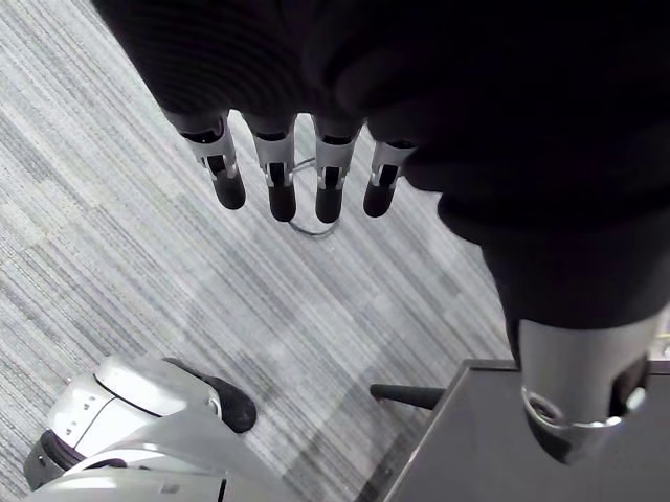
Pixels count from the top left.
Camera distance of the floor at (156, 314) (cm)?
53.2

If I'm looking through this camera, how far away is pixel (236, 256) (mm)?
600

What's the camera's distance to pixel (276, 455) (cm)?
57.2

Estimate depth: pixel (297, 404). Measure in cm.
60.3

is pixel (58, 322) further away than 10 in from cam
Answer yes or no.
yes

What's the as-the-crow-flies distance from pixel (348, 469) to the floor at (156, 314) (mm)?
466

